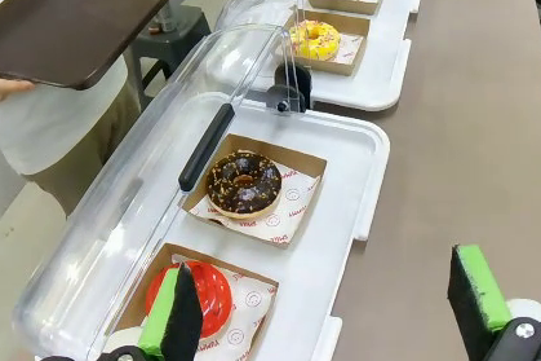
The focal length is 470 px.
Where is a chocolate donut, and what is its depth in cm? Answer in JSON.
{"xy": [244, 184], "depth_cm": 56.2}
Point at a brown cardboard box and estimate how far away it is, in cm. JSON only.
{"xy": [304, 162], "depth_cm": 59.4}
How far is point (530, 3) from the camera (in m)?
0.88
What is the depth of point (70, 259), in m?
0.35
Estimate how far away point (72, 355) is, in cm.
29.6
